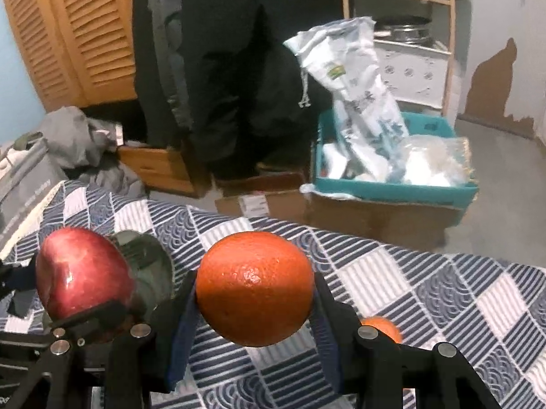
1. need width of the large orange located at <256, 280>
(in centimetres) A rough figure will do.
around 5 centimetres
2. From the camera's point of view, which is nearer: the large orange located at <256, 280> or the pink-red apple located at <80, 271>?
the large orange
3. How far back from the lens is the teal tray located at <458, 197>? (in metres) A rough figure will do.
around 0.44 metres
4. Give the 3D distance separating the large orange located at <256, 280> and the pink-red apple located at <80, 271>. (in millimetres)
around 106 millimetres
